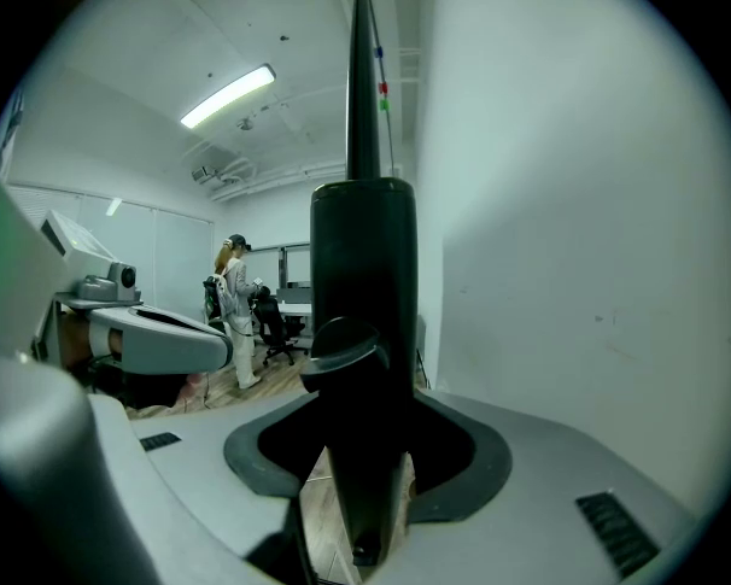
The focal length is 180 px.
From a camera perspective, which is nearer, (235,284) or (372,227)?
(372,227)

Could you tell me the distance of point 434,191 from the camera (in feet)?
4.695

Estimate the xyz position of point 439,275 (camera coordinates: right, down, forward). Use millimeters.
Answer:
(594, -136, 1400)

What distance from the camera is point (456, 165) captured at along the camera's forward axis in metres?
0.863

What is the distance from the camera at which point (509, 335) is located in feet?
1.553

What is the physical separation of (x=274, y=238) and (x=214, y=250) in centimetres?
136.3

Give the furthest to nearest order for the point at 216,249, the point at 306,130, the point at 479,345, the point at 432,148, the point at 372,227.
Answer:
the point at 216,249
the point at 306,130
the point at 432,148
the point at 479,345
the point at 372,227

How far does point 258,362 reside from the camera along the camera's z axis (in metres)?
2.233

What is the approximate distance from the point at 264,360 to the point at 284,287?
1.298 m

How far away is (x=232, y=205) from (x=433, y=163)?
3791mm

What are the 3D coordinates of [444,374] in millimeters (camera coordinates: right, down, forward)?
(562, 583, 1175)

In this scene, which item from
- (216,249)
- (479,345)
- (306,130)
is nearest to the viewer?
(479,345)

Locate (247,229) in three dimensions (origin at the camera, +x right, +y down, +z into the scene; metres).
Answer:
(-2.241, -1.202, 3.026)

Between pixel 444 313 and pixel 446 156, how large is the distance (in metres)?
1.099

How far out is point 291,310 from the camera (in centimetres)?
238.9

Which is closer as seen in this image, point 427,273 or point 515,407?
point 515,407

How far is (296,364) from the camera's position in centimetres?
223.1

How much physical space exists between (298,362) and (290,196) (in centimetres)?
272.0

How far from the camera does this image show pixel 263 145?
2447 millimetres

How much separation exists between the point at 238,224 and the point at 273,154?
1.501m

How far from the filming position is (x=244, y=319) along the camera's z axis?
1.639 m

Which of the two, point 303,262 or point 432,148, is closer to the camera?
point 432,148

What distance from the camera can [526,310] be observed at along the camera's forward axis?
397 millimetres
